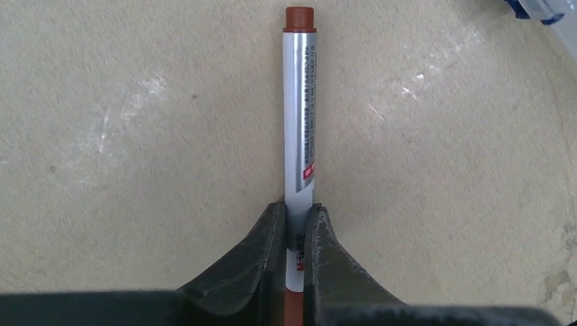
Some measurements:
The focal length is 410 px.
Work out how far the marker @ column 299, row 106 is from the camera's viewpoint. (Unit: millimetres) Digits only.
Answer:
128
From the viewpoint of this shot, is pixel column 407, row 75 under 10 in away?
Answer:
Yes
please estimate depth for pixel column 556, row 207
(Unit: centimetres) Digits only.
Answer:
16.0
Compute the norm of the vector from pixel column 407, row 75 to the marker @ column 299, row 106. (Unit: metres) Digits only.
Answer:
0.042
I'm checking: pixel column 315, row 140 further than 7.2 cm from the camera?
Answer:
Yes
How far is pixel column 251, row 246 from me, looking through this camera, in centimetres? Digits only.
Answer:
10.4
